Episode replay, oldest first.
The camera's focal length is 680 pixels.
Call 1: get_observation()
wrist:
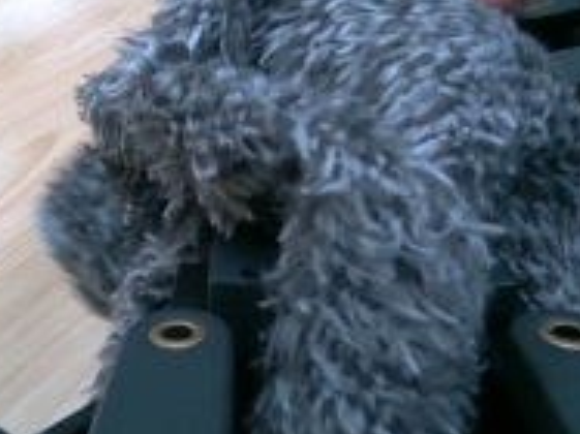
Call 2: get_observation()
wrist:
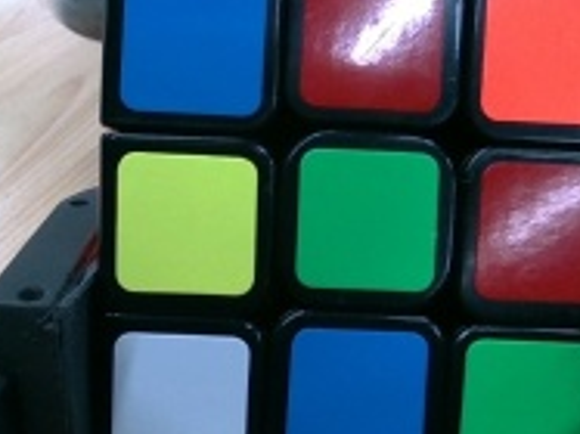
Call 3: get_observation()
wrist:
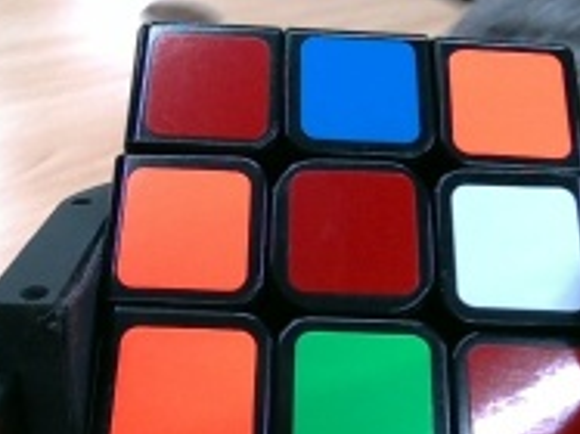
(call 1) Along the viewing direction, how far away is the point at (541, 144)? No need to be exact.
87 mm
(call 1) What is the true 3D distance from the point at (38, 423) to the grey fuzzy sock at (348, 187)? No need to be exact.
169 mm
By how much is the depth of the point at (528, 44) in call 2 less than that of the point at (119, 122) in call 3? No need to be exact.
241 mm
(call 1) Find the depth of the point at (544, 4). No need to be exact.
156 mm
